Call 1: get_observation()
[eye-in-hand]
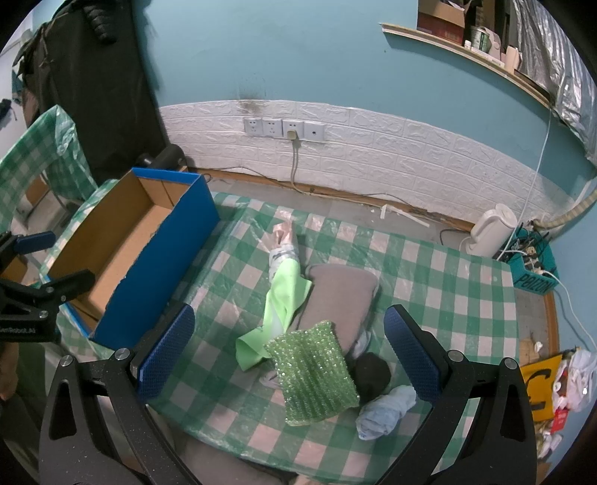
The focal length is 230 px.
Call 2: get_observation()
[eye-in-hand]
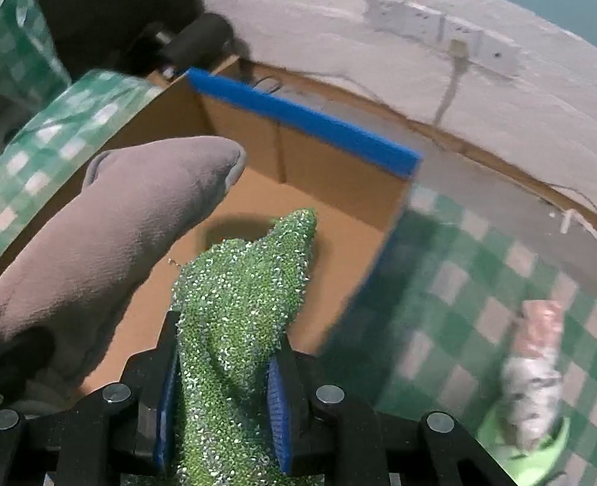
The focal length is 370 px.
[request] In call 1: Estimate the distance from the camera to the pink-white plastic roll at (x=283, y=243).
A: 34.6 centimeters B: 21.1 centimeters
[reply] A
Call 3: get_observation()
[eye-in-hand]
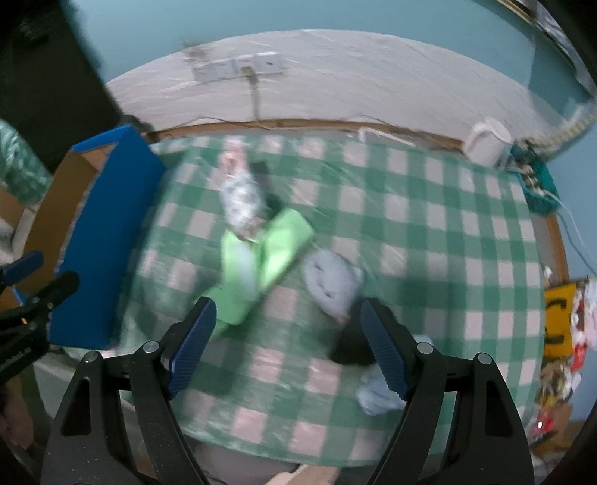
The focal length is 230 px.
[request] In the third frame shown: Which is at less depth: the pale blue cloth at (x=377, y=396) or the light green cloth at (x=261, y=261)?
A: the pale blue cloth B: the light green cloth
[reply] A
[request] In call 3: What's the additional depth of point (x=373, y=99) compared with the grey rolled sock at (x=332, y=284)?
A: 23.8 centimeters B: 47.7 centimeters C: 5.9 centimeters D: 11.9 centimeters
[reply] B
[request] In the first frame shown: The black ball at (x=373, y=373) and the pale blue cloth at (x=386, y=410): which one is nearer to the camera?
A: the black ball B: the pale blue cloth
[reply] B
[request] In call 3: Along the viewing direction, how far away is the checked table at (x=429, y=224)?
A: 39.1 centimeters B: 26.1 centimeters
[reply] B
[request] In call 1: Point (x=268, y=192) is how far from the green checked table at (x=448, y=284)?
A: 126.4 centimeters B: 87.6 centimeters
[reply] B
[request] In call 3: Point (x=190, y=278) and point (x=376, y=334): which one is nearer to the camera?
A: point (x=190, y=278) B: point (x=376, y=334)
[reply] B
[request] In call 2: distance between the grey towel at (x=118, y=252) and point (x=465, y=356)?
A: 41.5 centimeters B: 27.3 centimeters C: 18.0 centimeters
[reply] B
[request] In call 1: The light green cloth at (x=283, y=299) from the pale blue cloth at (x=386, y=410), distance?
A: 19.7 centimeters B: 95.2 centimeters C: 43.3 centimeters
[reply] A
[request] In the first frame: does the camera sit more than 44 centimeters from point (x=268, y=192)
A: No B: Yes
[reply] B
